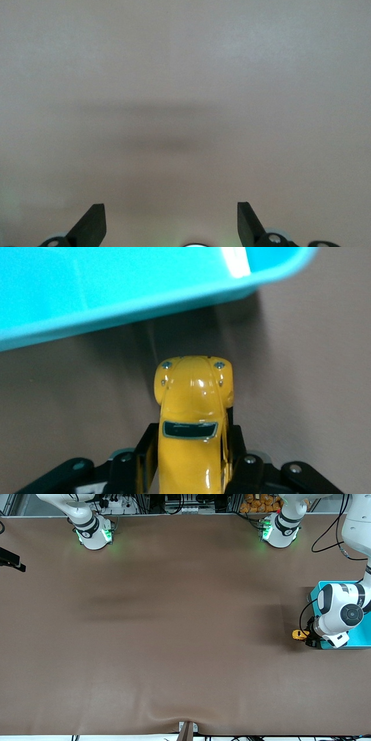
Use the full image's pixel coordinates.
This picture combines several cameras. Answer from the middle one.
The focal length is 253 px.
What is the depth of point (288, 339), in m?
0.179
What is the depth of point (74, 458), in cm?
11.3
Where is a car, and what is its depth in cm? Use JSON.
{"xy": [192, 440], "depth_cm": 13.5}
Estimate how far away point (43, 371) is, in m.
0.196
